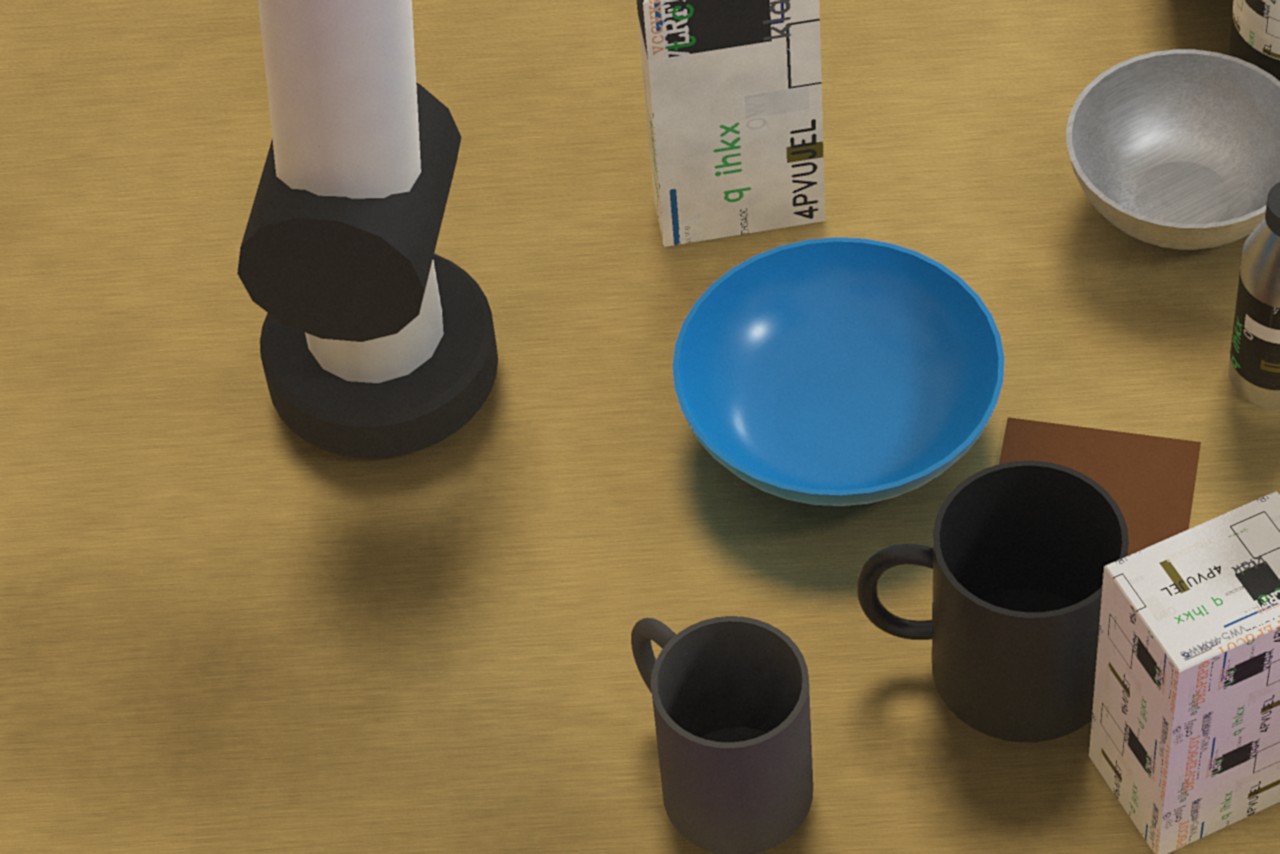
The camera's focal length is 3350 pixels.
Prompt: Give the depth of the bowl located at (1178,146) relative to the camera. Answer in meters. No need to be exact.
Response: Estimated at 1.9 meters.

Prompt: Is the gap between the camera and the mug located at (729,704) smaller than 4 meters? Reply YES or NO.
Response: YES

Prompt: From the camera, how far is the point at (49,682) (meters)? No need to be exact.
Response: 1.7 meters, roughly.

Prompt: Distance from camera to the point at (193,138): does it exceed 1 meter? Reply YES or NO.
Response: YES

Prompt: If I'm looking through this camera, how far away is the point at (857,248) (meters)? No need to be exact.
Response: The depth is 1.8 meters.

Prompt: Depth reading at the point at (281,825) (meters)? No need to be exact.
Response: About 1.6 meters.

